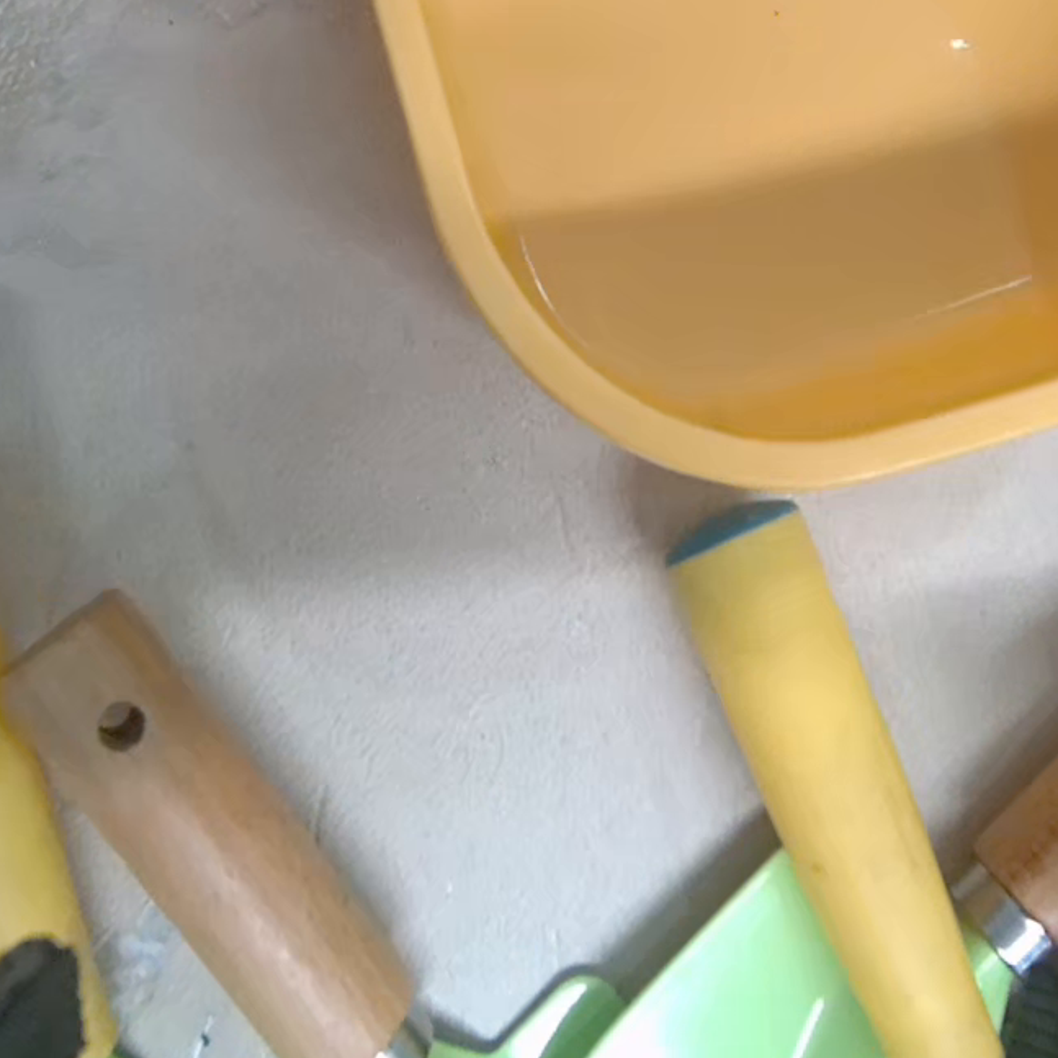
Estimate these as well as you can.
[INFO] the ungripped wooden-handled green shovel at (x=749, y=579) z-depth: 0.178 metres
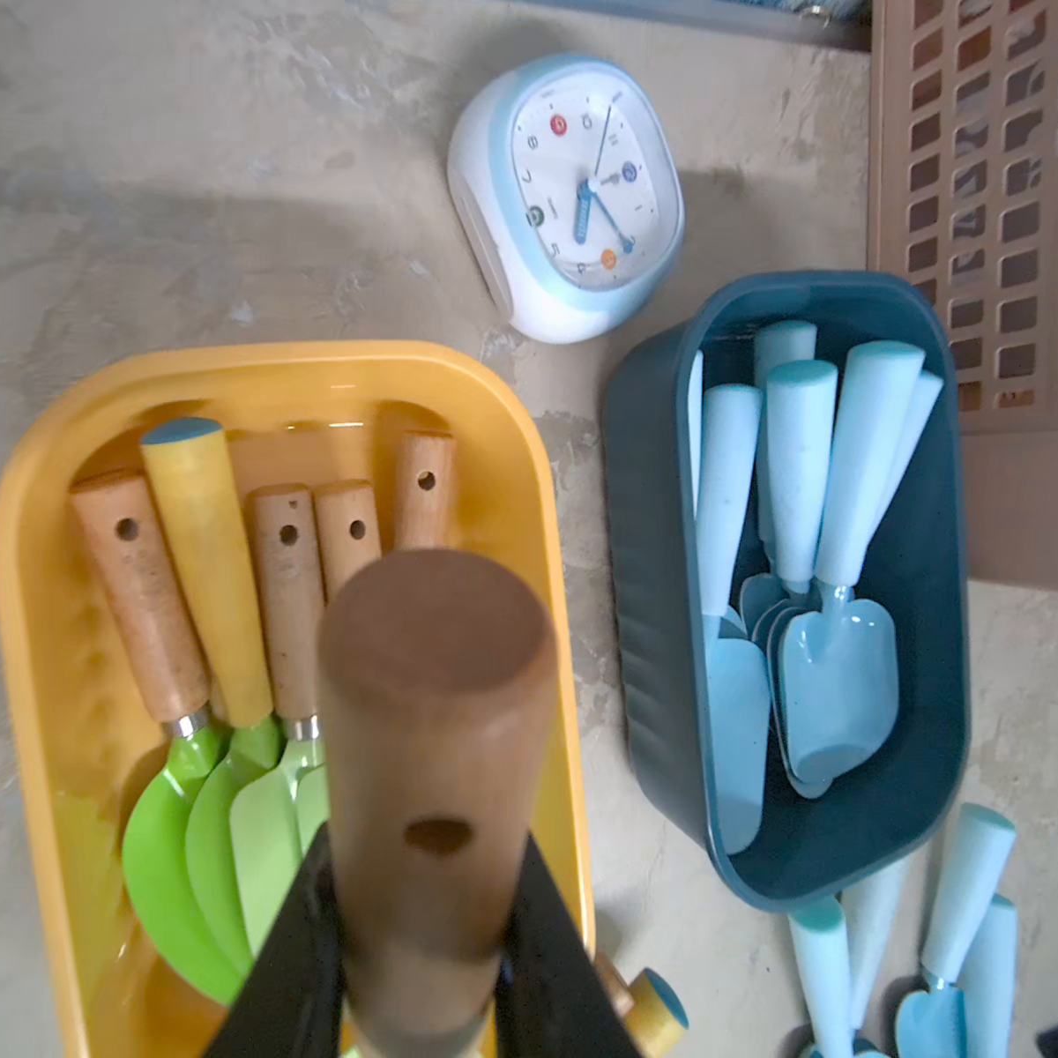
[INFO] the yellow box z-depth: 0.211 metres
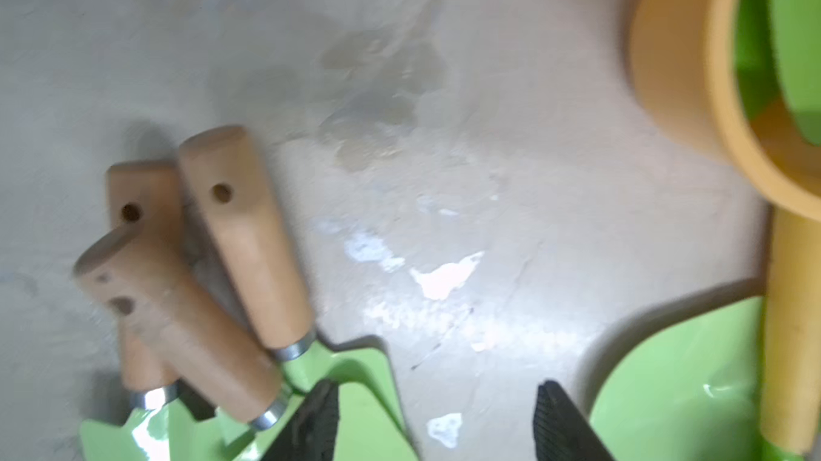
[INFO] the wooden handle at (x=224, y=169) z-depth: 0.128 metres
